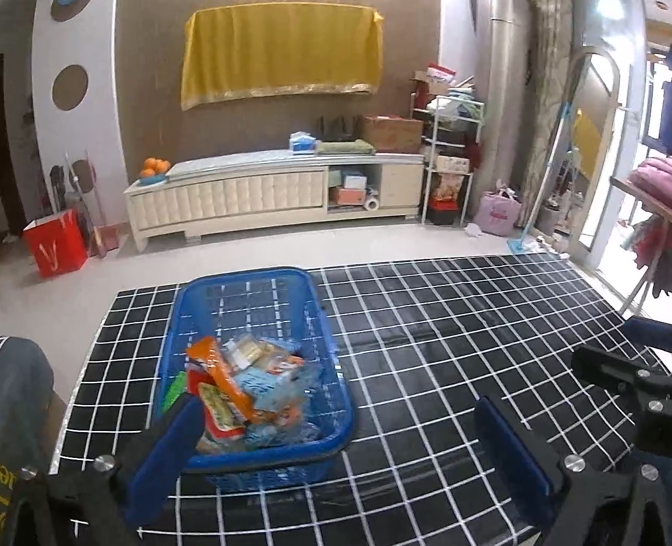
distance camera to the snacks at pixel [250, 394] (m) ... 0.306
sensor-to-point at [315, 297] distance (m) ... 0.371
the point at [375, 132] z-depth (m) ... 1.726
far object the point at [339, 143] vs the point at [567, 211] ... point at [567, 211]
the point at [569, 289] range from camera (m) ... 0.634
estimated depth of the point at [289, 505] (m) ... 0.269
